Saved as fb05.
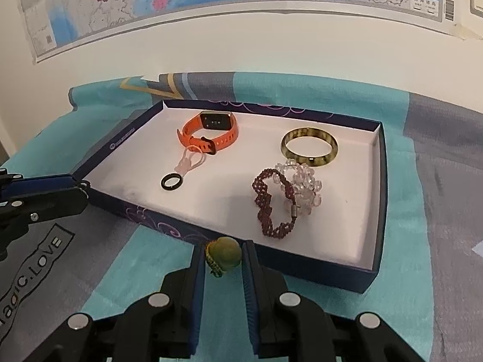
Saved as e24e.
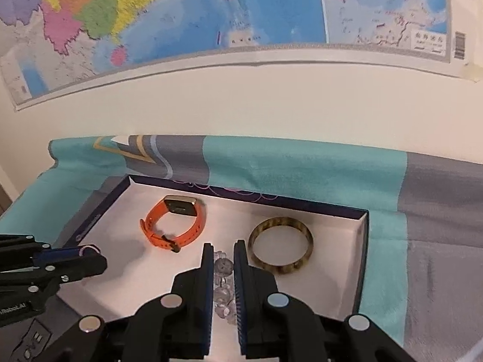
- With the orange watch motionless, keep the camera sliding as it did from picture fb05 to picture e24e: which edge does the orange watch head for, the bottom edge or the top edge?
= the bottom edge
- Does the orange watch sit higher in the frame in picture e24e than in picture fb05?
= no
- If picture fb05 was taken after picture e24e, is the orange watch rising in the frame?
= yes
